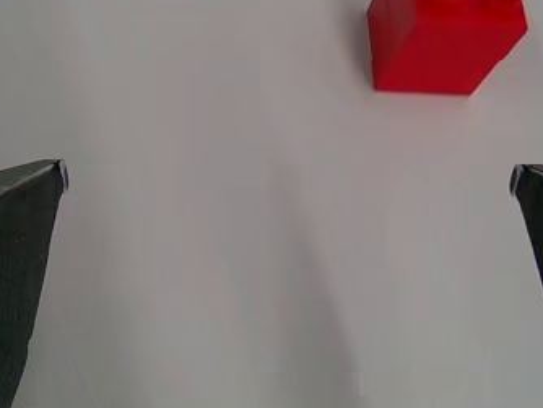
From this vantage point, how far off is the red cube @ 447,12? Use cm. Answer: 16.4 cm.
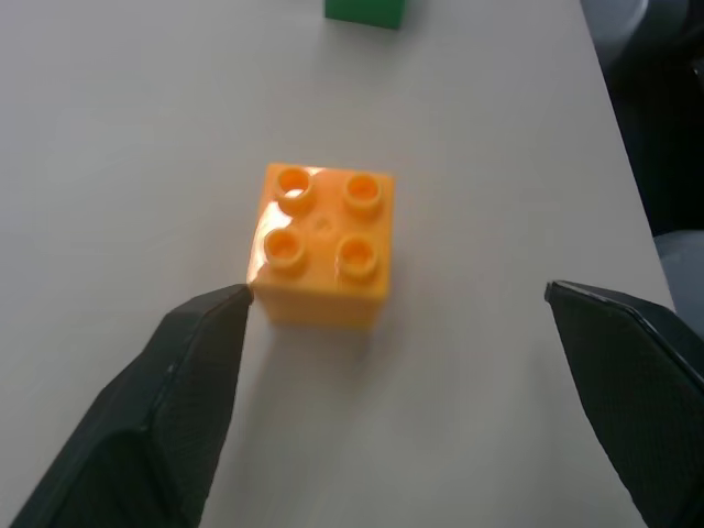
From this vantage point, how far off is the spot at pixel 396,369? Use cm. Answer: 12.2 cm.
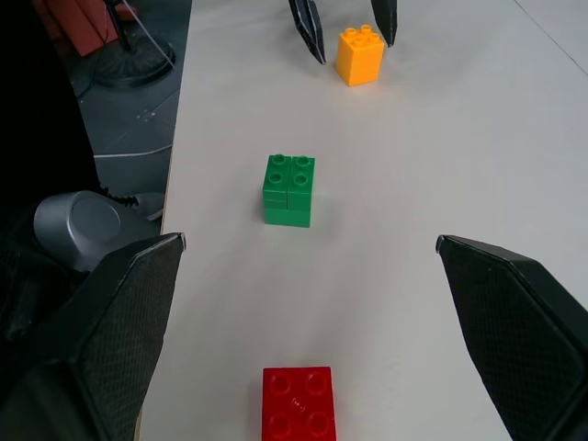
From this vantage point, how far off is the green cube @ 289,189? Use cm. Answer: 22.3 cm.
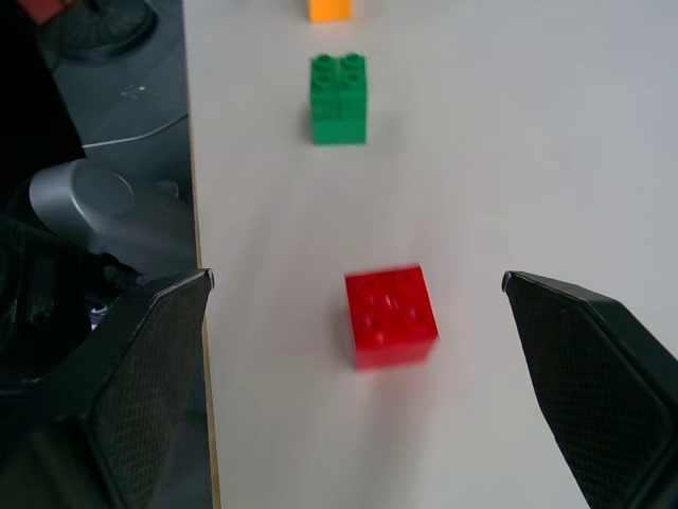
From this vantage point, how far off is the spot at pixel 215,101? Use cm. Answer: 28.0 cm.
